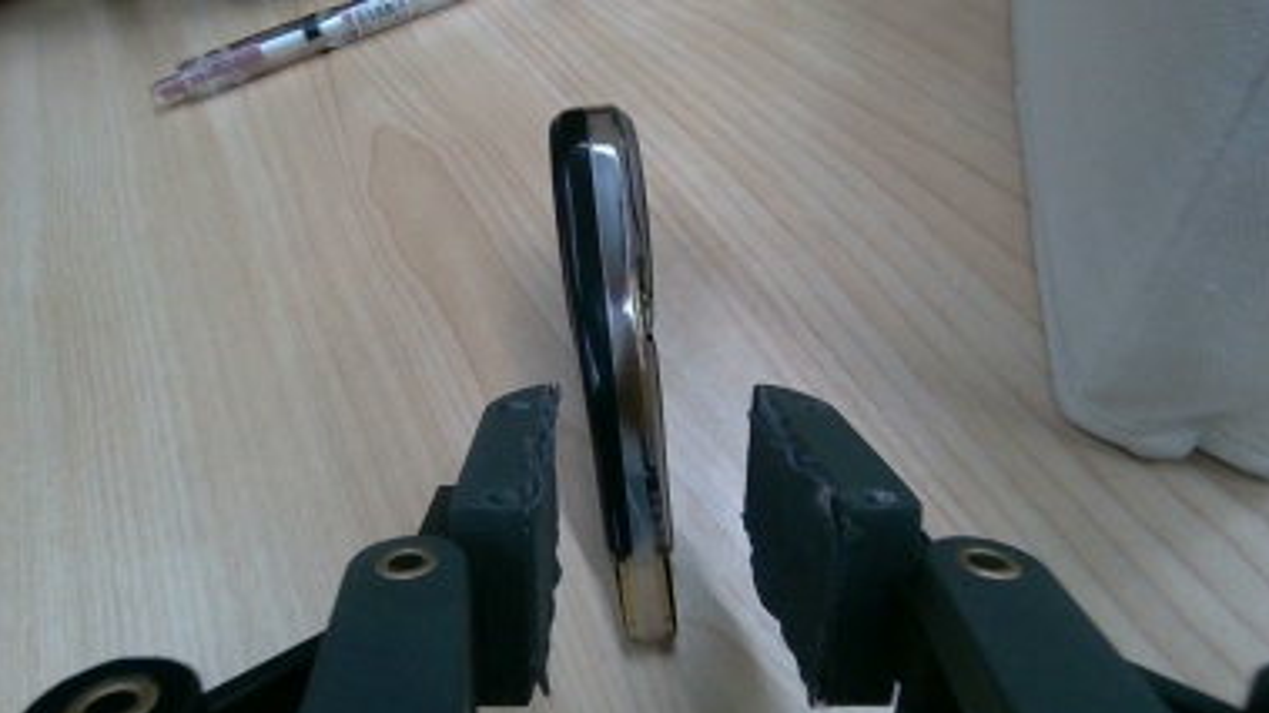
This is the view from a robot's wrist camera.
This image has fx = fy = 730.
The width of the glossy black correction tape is 1.0 centimeters.
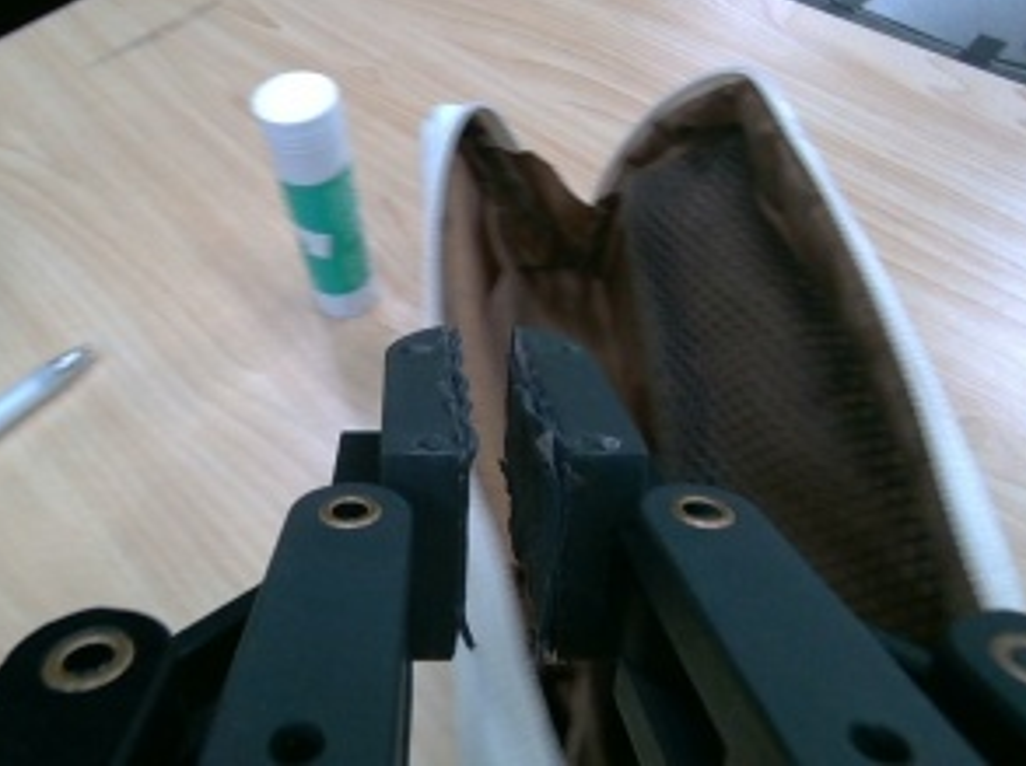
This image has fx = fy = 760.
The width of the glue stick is 2.2 centimeters.
